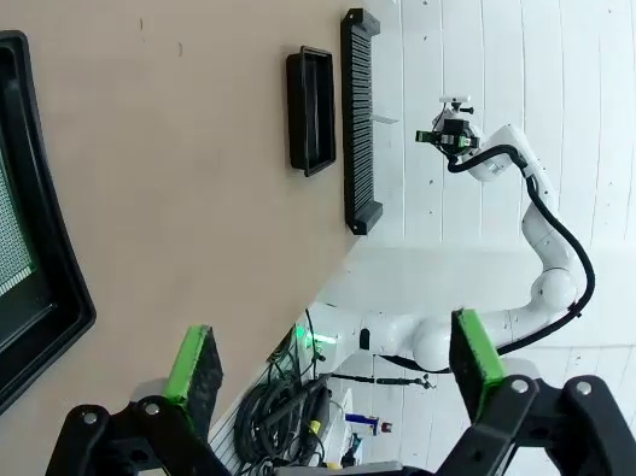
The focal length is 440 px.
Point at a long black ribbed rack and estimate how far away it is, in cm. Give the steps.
Location: (360, 24)
Edge pixels: (360, 8), (363, 234)
Apparent size = √((363 - 360)² + (234 - 8)²) = 226 px
Actual size ≈ 47.2 cm
Depth = focal length · actual size / apparent size = 440 · 47.2 / 226 = 91.9 cm
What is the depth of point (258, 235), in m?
0.543
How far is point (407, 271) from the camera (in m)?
2.157
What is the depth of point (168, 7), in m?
0.341
